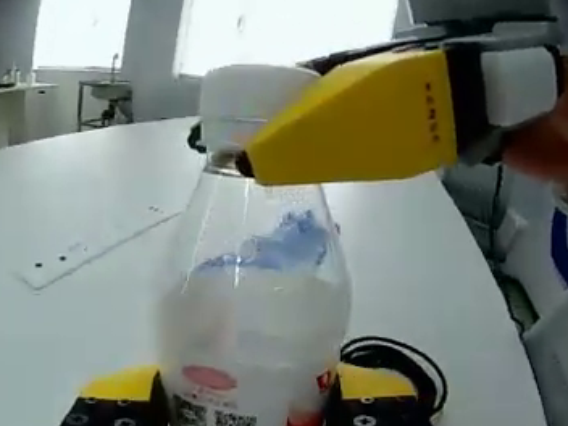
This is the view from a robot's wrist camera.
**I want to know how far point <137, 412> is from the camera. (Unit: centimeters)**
7.3 centimeters

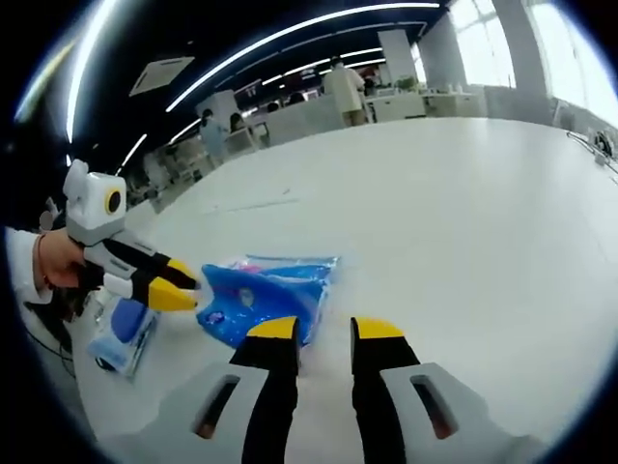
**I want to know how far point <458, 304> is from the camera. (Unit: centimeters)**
12.3 centimeters

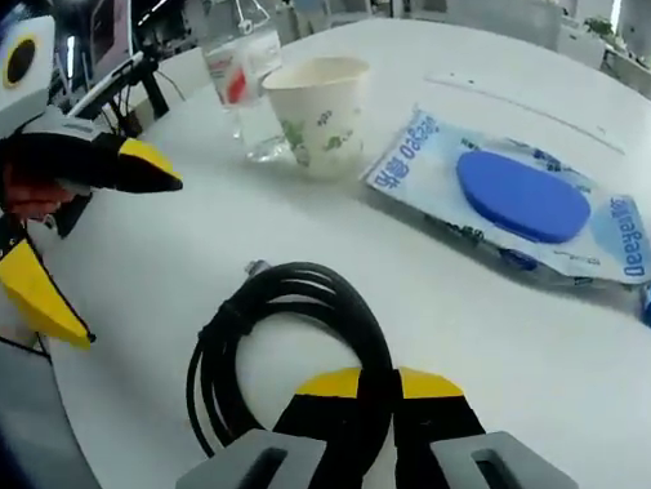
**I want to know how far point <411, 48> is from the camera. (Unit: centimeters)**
41.3 centimeters

